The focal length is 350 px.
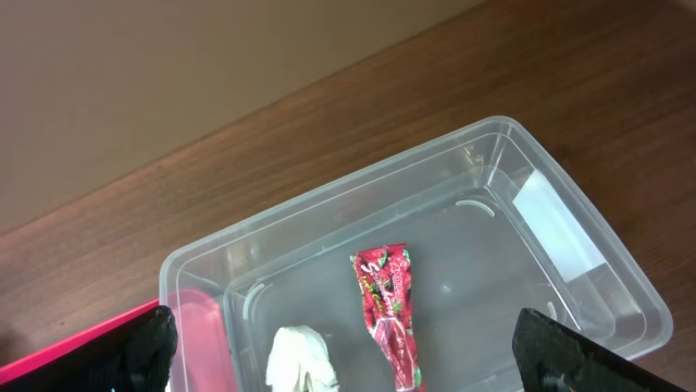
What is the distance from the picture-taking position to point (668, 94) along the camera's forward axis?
0.38 metres

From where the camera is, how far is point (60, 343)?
37.8cm

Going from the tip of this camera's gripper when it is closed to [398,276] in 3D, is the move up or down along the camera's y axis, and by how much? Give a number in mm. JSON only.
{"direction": "down", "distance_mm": 41}

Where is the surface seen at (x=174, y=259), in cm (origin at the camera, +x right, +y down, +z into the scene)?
(-13.9, 5.3, 28.6)

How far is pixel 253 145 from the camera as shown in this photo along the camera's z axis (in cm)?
46.5

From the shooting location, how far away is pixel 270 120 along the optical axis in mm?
479

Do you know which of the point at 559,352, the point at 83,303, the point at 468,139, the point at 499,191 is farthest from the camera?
the point at 83,303

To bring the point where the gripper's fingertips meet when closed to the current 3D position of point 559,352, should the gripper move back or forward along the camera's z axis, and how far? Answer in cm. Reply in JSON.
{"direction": "back", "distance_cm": 1.9}

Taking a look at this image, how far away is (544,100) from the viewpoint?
1.333ft

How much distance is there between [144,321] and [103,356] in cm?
1.4

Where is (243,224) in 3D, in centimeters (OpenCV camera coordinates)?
(-8.3, 2.5, 28.9)

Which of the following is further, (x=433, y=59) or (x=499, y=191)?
(x=433, y=59)

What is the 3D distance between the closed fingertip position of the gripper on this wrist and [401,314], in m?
0.23

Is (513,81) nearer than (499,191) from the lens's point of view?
No

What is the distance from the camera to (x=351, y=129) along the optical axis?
1.457 ft

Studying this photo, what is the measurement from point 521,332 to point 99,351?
9.7cm

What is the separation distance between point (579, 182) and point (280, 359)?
334 mm

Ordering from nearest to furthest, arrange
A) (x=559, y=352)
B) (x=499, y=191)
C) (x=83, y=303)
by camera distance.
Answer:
(x=559, y=352) → (x=499, y=191) → (x=83, y=303)

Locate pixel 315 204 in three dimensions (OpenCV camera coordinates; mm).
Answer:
(-24, 8, 293)

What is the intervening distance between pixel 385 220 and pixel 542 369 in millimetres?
287

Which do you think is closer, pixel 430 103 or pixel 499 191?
pixel 499 191

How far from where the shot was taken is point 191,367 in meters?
0.26

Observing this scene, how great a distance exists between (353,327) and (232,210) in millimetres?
201

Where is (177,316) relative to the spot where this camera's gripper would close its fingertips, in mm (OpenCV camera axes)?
(-129, 60, 177)

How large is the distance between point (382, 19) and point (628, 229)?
1.151 ft

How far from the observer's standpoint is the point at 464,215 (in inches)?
14.15

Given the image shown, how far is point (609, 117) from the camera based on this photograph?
381 mm
